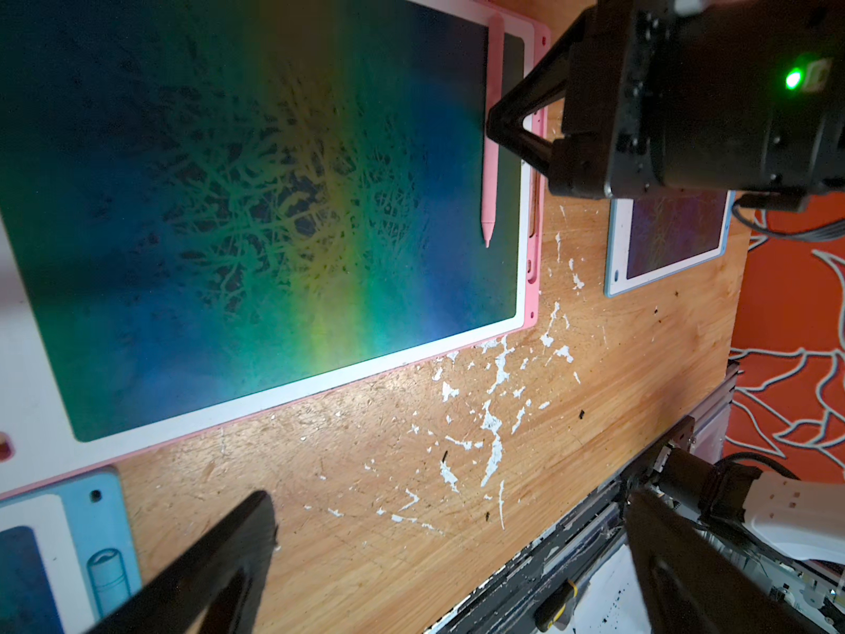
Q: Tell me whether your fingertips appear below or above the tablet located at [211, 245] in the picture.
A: Below.
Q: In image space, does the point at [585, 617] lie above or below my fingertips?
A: Below.
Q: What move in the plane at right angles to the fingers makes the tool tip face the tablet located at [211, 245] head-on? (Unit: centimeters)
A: Left 9.8 cm and up 4.4 cm.
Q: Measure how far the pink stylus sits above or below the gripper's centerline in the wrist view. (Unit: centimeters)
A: Up 13.2 cm.
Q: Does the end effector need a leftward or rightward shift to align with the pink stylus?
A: Right.
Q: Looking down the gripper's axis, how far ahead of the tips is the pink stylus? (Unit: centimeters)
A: Around 18.9 cm.
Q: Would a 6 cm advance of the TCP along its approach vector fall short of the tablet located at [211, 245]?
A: Yes.
